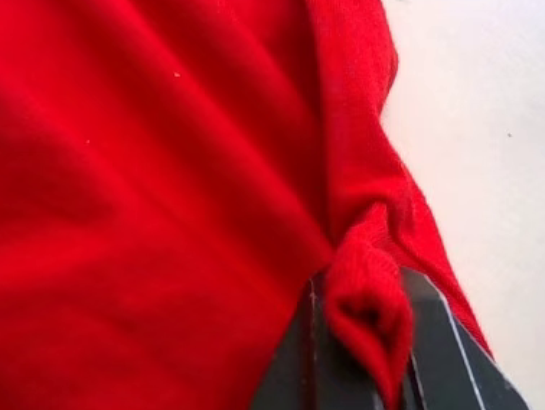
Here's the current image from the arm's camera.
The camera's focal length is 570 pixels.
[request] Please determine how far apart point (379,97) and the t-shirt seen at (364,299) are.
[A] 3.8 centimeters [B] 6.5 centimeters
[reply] B
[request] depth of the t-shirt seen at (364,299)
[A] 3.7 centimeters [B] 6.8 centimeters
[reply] B
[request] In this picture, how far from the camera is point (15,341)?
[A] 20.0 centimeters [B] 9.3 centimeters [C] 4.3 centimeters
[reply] B
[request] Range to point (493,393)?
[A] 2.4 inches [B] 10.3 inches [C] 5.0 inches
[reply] A
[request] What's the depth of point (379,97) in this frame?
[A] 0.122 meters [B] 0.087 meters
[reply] A
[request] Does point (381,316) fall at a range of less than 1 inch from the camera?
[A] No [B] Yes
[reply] A
